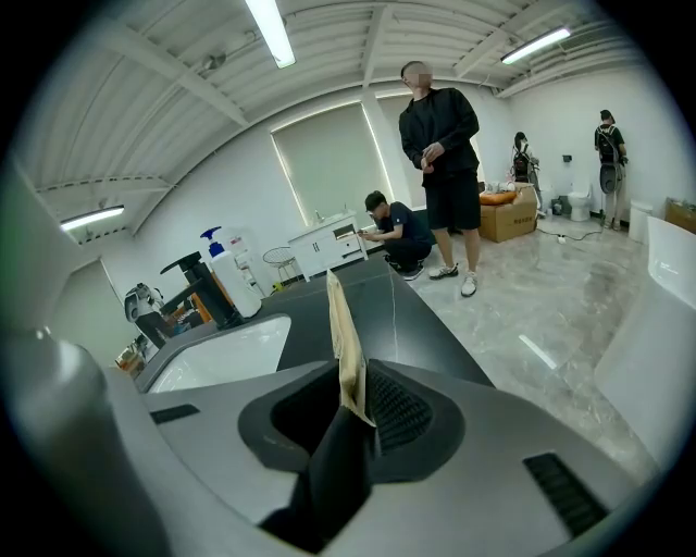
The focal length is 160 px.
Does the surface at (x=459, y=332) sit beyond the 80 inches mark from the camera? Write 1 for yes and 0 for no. 0
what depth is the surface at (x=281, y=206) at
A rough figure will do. 249 centimeters
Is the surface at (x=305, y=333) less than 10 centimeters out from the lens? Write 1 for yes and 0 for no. 0
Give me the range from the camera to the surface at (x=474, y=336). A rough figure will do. 87 centimeters
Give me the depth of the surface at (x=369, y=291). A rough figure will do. 26 centimeters
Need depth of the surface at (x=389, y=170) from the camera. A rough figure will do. 242 centimeters
